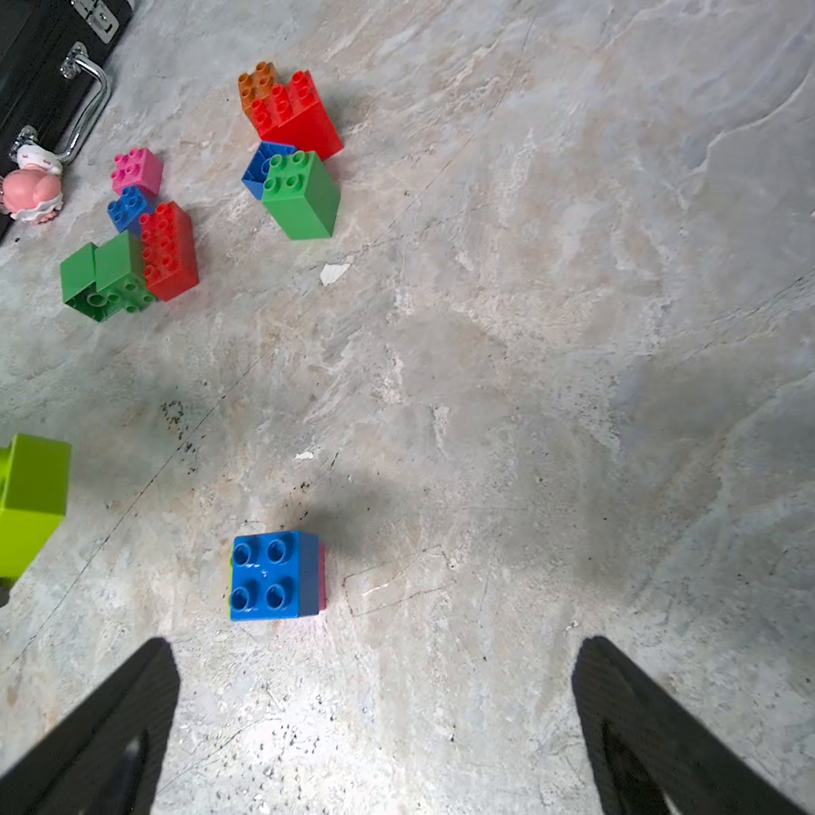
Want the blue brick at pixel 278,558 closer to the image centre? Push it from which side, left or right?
Left
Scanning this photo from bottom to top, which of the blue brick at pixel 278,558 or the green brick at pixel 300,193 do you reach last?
The green brick
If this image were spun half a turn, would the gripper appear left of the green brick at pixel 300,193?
Yes
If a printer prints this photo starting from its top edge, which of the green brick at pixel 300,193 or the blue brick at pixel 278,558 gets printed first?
The green brick
